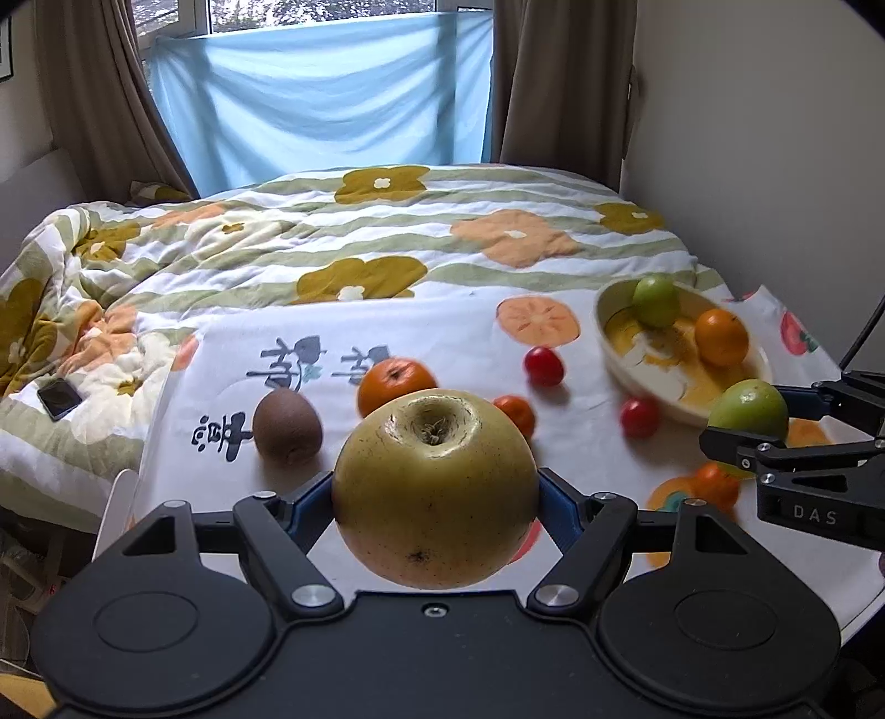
I'm curious how wide the small red fruit at x=545, y=370 is. [inches]
=> about 1.2 inches
I need to know which is nearer the camera, the large orange at x=394, y=378 or the small red fruit at x=545, y=370.
=> the large orange
Tell me the distance from the camera to the flowered quilt at x=109, y=288. [inches]
=> about 29.8 inches
